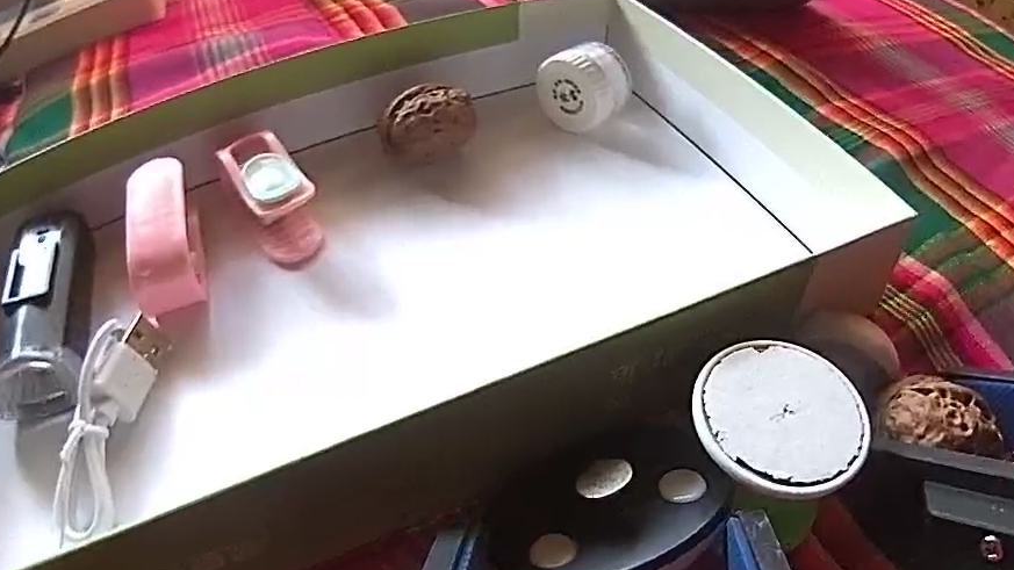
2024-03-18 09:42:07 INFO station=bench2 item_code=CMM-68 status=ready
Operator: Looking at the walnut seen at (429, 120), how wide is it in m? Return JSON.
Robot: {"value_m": 0.029}
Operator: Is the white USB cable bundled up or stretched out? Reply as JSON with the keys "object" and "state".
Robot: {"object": "white USB cable", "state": "bundled up"}
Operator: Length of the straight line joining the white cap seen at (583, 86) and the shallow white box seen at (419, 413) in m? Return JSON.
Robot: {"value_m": 0.137}
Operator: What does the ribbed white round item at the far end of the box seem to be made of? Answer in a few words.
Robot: White plastic
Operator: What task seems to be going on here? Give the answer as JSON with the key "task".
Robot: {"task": "moving small objects into or out of a shallow box"}
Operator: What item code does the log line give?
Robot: The log line gives the item code CMM-68.
